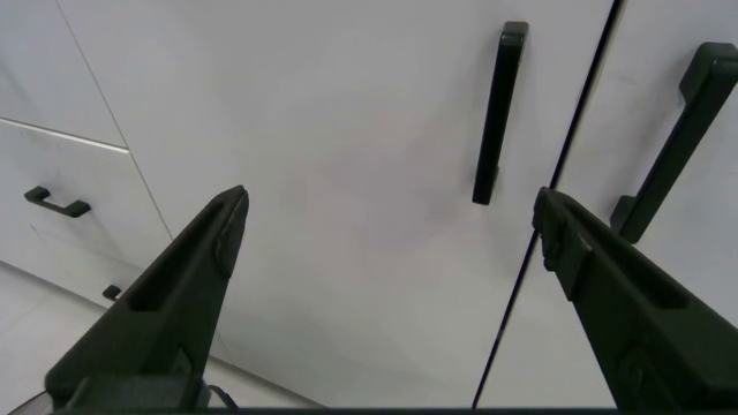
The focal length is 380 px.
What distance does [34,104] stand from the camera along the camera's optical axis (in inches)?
15.49

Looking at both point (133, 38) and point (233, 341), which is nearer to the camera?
point (133, 38)

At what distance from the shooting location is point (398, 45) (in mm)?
214

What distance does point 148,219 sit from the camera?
0.452 meters

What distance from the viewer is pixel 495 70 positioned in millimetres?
185

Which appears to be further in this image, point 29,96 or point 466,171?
point 29,96

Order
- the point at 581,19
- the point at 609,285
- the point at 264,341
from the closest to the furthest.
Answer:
the point at 609,285
the point at 581,19
the point at 264,341

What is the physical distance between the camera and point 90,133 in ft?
1.267

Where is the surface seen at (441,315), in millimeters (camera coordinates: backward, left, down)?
(-338, -66, 97)

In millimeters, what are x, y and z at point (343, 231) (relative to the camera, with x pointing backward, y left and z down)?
(-327, 21, 21)

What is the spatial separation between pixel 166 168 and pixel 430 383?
356 mm

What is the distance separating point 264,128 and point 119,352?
24.5 centimetres

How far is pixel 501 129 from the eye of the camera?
0.200m

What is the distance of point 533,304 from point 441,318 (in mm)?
86

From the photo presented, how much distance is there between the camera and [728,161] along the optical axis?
18.1 centimetres

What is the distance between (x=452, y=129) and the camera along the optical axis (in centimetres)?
23.2

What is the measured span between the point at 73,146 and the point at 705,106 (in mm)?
533

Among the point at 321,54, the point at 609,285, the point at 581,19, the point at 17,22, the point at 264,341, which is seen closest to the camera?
the point at 609,285

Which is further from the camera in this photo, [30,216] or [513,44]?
[30,216]

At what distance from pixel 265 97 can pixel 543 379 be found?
0.331 m

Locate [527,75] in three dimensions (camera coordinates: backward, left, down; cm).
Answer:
(-19.6, -8.4, -6.9)

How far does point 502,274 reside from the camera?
0.923ft

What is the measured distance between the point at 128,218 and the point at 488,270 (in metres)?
0.432
